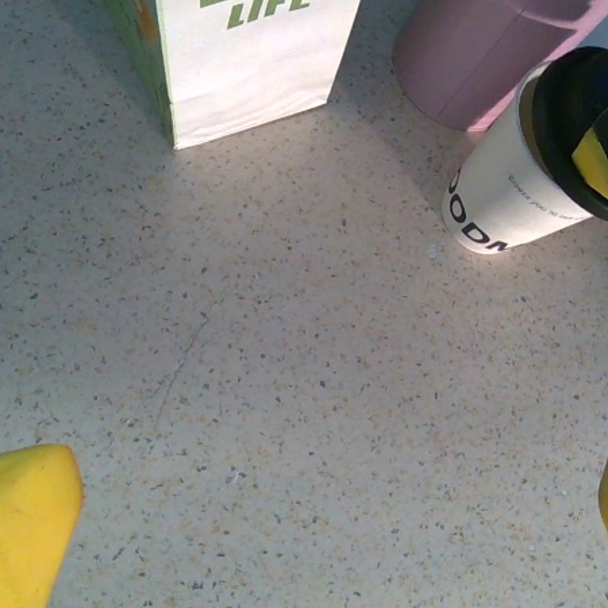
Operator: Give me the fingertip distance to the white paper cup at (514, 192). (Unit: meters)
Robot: 0.233
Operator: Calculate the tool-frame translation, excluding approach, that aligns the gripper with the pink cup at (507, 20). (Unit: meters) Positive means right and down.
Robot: (0.093, -0.071)
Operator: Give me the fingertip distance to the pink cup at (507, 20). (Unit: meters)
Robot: 0.289
